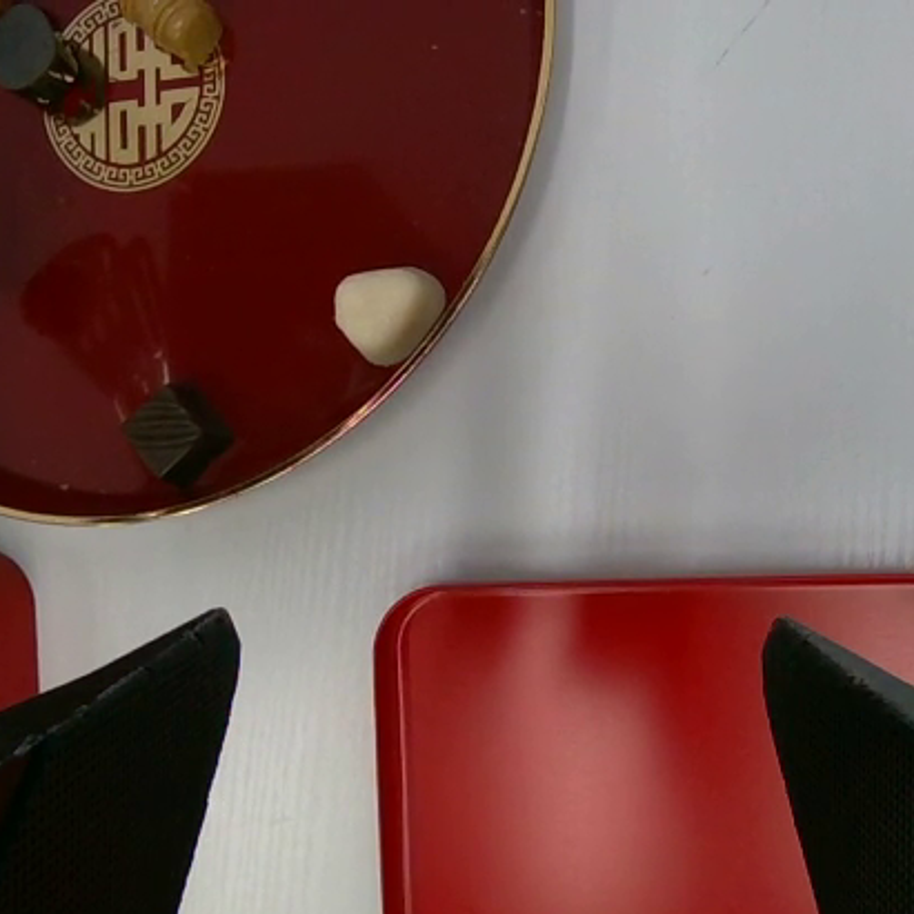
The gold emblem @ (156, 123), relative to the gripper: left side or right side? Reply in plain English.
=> Relative to the end effector, the gold emblem @ (156, 123) falls on the left.
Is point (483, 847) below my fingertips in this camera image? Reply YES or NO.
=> YES.
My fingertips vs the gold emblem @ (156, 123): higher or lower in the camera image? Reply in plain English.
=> In the camera image, the fingertips appear lower than the gold emblem @ (156, 123).
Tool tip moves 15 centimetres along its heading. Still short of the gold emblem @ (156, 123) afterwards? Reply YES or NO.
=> YES
